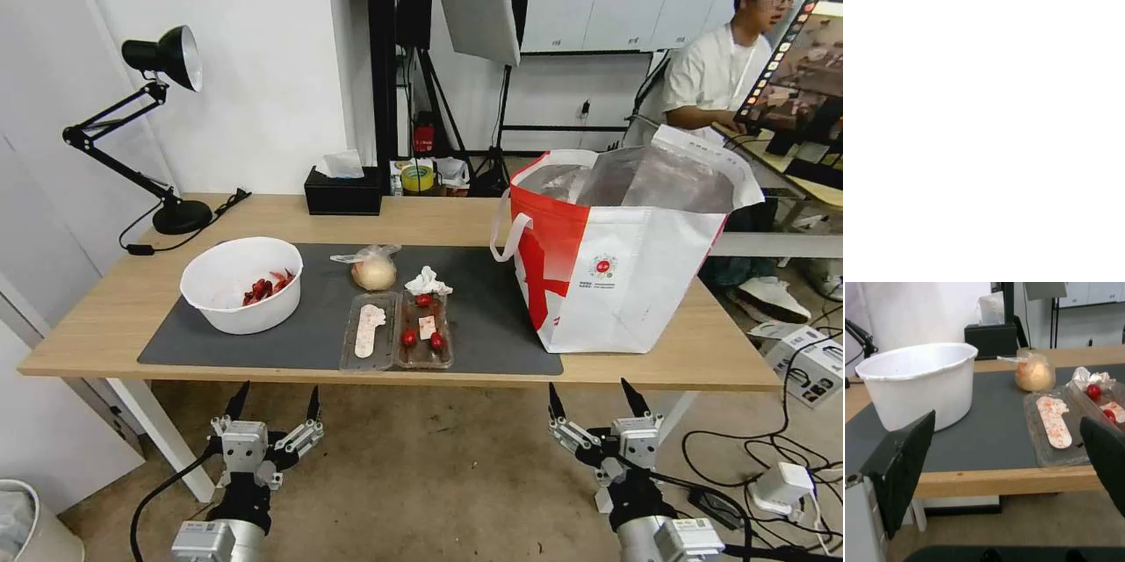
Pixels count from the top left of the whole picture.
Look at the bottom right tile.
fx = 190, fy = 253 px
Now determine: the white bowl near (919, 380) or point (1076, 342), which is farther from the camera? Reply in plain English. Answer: From the camera's viewpoint, the farther of the white bowl near (919, 380) and point (1076, 342) is point (1076, 342).
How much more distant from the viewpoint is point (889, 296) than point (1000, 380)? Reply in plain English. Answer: The depth of point (889, 296) exceeds that of point (1000, 380) by 281 millimetres.
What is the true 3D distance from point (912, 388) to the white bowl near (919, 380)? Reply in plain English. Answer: The segment joining point (912, 388) and the white bowl near (919, 380) has a length of 14 millimetres.
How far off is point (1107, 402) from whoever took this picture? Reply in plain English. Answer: The z-distance from the camera to point (1107, 402) is 355 millimetres.
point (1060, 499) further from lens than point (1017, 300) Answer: nope
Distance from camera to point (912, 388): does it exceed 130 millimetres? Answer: yep
